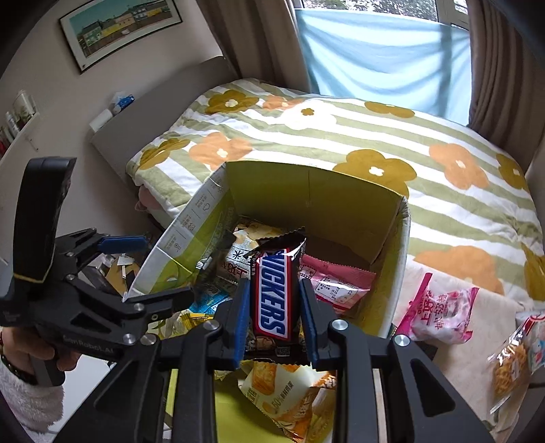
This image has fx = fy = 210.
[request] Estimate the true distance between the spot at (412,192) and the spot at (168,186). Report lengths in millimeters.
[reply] 846 mm.
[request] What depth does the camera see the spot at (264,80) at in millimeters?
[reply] 1222 mm.
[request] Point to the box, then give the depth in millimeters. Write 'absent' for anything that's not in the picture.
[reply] (404,239), 173 mm
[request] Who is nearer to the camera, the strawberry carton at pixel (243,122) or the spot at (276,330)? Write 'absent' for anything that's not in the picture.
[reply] absent
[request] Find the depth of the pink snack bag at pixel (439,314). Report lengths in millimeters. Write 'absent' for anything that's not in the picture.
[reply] 191 mm.
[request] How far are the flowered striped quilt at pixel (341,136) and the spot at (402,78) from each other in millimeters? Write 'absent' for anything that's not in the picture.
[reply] 747 mm.
